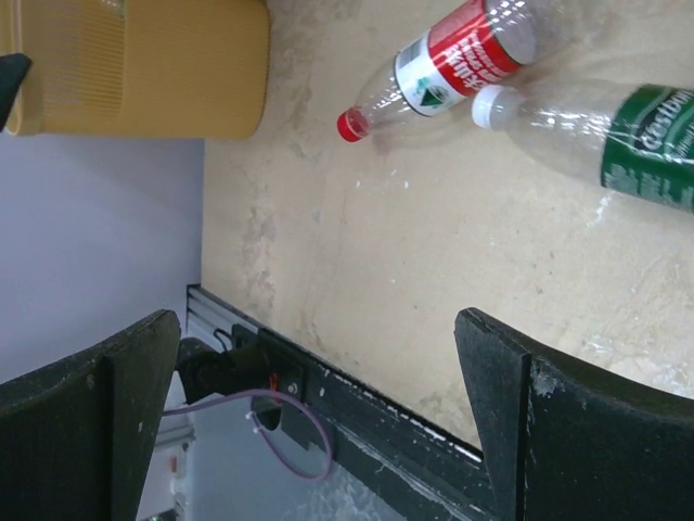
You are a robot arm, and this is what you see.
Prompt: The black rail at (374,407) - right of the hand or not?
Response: Yes.

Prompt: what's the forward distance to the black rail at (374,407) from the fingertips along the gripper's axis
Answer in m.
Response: 0.127 metres or so.

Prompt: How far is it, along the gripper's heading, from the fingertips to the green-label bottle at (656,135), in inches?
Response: Something like 5.2 inches.

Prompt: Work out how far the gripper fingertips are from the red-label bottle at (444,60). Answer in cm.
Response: Looks like 28.4 centimetres.

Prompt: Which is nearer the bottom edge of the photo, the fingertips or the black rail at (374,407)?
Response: The black rail at (374,407) is closer to the bottom edge than the fingertips.

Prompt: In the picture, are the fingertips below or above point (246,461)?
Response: In the picture, the fingertips are above point (246,461).

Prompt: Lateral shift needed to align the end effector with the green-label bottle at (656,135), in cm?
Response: Around 18.4 centimetres right.

